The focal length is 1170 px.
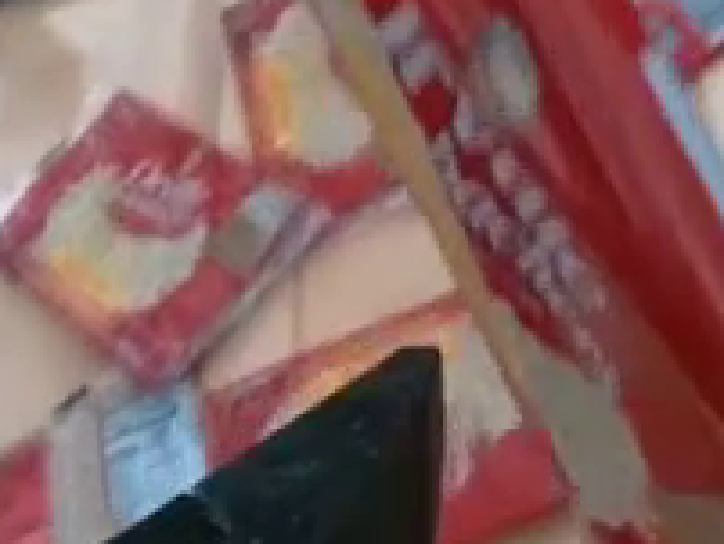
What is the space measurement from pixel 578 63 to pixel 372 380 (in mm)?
46

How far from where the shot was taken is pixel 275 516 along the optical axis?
0.073m

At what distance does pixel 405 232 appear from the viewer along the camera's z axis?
0.502m

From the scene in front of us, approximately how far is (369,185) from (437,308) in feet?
0.241

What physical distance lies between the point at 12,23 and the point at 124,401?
304 millimetres

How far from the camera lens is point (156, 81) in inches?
24.76

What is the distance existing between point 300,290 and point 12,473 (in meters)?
0.141

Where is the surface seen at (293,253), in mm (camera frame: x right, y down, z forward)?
(-27, -8, 512)

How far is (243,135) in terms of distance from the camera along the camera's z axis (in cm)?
57.6

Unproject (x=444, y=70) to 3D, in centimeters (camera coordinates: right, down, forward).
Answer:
(1.0, -2.4, 14.0)

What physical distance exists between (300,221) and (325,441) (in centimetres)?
43.3

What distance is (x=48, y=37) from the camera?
2.278ft

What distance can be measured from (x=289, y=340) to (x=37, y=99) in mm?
253

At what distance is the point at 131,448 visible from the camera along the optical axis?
49.8cm

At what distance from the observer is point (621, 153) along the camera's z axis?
0.122 m

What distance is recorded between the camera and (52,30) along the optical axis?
697 mm

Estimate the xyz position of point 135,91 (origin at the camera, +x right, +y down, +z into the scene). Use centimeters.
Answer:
(-11.6, -9.6, 63.4)

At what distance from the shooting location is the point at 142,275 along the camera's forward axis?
1.764ft
